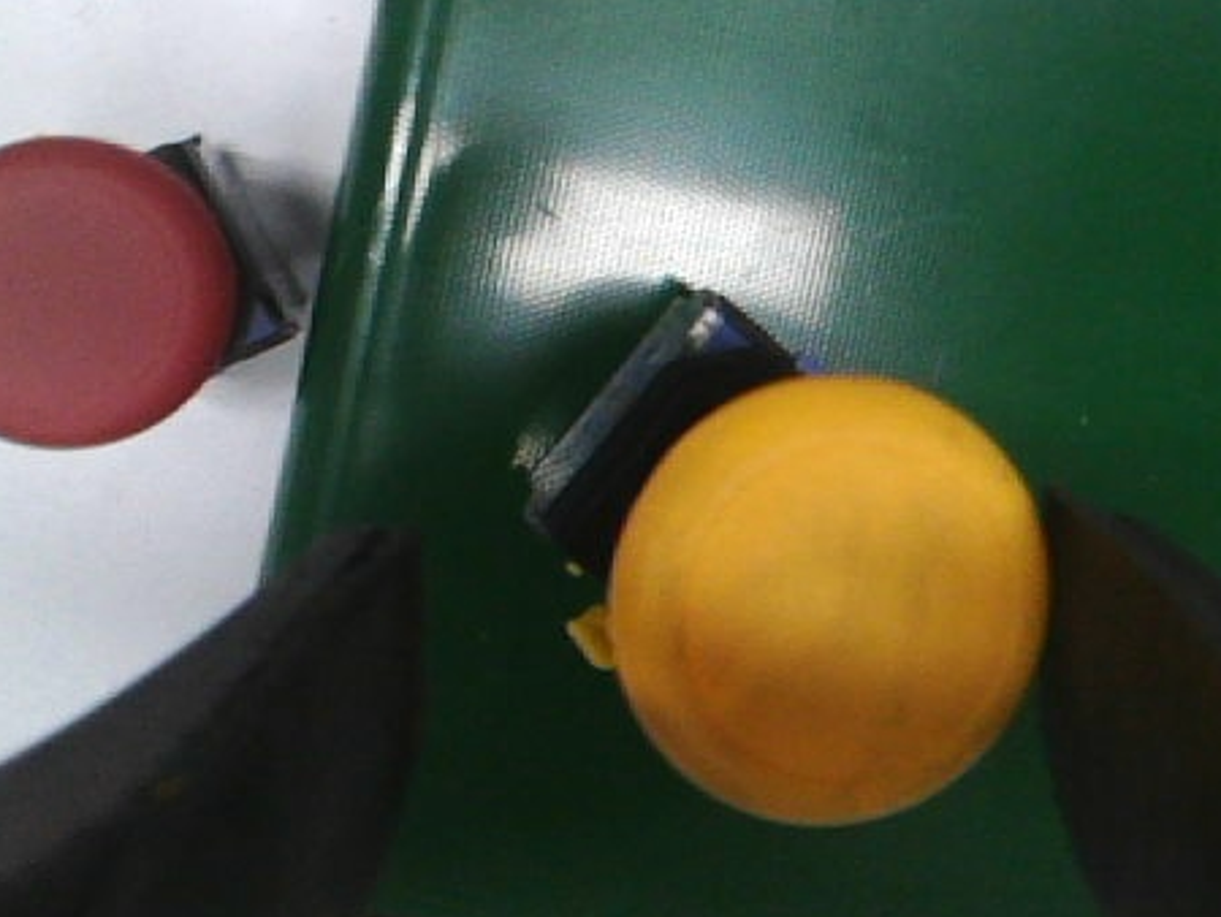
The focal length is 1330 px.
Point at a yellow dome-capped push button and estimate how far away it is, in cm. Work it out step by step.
Pixel: (826, 595)
Endpoints: (668, 761), (991, 438)
Size in the image = sqrt((991 - 668)**2 + (761 - 438)**2) = 457 px
Actual size ~ 4.3 cm
Distance from the camera = focal length * actual size / size in the image = 1330 * 4.3 / 457 = 12.5 cm
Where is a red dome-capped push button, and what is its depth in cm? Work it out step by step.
Pixel: (63, 286)
Endpoints: (6, 144), (124, 439)
Size in the image = sqrt((124 - 6)**2 + (439 - 144)**2) = 318 px
Actual size ~ 3.8 cm
Distance from the camera = focal length * actual size / size in the image = 1330 * 3.8 / 318 = 15.9 cm
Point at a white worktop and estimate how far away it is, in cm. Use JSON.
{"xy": [104, 12], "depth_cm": 23.0}
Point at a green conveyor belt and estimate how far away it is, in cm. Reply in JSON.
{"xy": [1159, 253], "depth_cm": 19.5}
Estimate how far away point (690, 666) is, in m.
0.121
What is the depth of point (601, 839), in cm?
18.5
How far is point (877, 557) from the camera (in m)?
0.121
